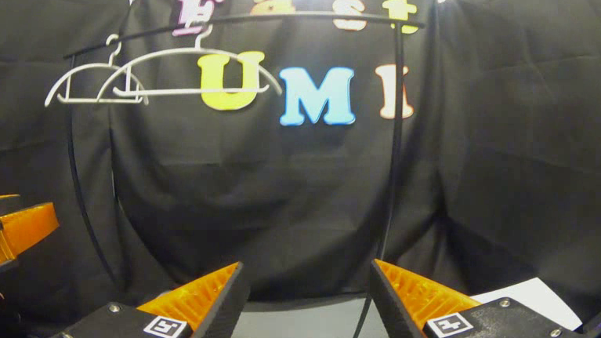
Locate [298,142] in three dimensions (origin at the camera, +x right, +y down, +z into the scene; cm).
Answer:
(-0.7, -13.4, 111.6)

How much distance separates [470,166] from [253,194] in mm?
964

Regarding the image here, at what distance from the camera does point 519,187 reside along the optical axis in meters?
0.620

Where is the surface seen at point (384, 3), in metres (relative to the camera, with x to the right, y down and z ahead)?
(0.438, -0.981, 0.999)

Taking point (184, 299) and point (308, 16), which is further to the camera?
point (308, 16)

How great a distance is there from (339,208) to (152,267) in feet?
3.676

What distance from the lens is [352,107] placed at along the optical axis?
43.38 inches

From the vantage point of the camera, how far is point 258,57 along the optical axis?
1.033 metres

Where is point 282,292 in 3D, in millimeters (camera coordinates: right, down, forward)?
(-104, 779, 1237)

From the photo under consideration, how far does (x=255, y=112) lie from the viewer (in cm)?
107.5

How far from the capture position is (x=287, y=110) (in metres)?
1.084

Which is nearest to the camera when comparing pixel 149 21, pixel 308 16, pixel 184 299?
pixel 184 299

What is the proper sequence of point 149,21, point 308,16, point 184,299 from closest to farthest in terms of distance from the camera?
point 184,299 → point 308,16 → point 149,21

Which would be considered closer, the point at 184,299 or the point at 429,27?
the point at 184,299

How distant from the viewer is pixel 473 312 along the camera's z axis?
0.208 feet

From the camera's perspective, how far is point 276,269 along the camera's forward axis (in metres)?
1.208

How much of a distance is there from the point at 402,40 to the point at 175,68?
102.9 centimetres

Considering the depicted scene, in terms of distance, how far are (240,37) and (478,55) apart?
108.4cm

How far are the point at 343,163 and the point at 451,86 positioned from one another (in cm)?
67.5

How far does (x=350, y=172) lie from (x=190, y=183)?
0.749m

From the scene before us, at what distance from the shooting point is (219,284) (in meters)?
0.126

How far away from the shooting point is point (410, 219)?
1201 millimetres

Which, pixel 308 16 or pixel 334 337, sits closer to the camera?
pixel 308 16
